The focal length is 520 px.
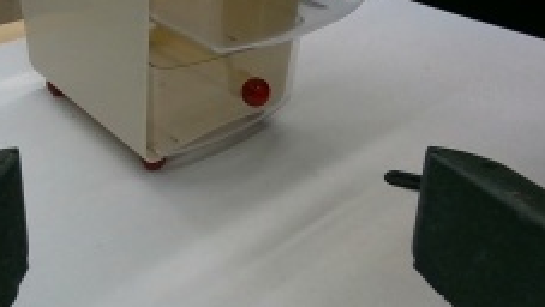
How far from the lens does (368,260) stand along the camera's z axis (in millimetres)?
291

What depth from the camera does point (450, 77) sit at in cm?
49.5

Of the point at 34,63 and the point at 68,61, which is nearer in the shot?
the point at 68,61

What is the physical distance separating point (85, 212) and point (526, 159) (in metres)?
0.302

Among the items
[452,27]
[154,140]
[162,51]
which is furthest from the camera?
[452,27]

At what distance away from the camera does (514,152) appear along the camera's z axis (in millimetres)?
402

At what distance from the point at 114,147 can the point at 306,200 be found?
13.3 centimetres

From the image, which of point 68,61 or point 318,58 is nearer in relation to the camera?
point 68,61

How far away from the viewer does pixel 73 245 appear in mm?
267

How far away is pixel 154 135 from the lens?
30.1cm

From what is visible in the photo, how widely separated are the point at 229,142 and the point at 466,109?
0.202 metres

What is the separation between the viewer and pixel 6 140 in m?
0.336

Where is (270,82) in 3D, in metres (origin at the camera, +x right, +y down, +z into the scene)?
(-0.003, -0.046, 0.339)

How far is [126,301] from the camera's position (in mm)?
244

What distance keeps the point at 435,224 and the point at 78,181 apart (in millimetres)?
258

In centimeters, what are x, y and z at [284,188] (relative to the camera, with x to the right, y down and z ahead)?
(0.6, 2.2, 33.4)

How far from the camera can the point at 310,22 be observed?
26.0 centimetres

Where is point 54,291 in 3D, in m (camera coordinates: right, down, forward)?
(-0.106, 0.068, 0.241)

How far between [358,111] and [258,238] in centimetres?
17.3

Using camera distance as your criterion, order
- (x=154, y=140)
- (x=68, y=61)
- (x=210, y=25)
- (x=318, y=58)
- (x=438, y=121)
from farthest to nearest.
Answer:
(x=318, y=58), (x=438, y=121), (x=68, y=61), (x=154, y=140), (x=210, y=25)

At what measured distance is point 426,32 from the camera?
1.922 feet

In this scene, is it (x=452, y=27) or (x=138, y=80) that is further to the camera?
(x=452, y=27)

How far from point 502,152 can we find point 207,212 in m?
0.222
